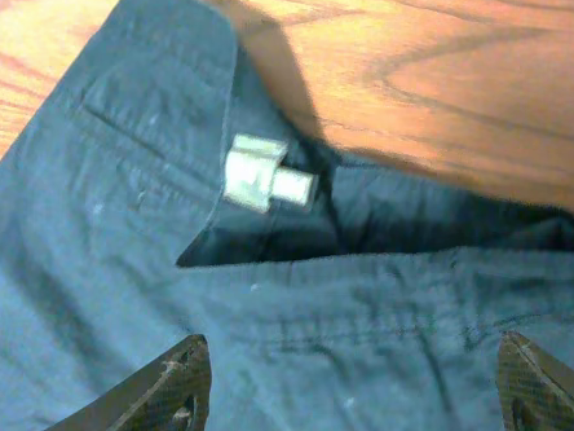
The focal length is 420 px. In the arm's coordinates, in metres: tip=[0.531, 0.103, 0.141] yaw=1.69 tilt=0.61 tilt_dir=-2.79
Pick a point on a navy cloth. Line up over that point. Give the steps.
Navy cloth: at (352, 298)
Where the gripper would land: (391, 320)
Offset right in the picture ~ -0.021 m
Offset up in the picture ~ 0.012 m
Picture right, in the arm's axes = (cos(yaw), sin(yaw)) = (cos(1.69), sin(1.69)) = (-0.119, 0.993)
Picture up, in the arm's axes = (-sin(yaw), cos(yaw)) = (-0.993, -0.119)
Move = offset right * picture right + offset up * picture up = -0.021 * (-0.119, 0.993) + 0.012 * (-0.993, -0.119) = (-0.009, -0.022) m
New position = tip + move = (0.531, 0.103) + (-0.009, -0.022) = (0.522, 0.081) m
Length of the move = sqrt((-0.009)**2 + (-0.022)**2) = 0.024 m
Already lined up (within 0.02 m)? 0.024 >= 0.02, so no
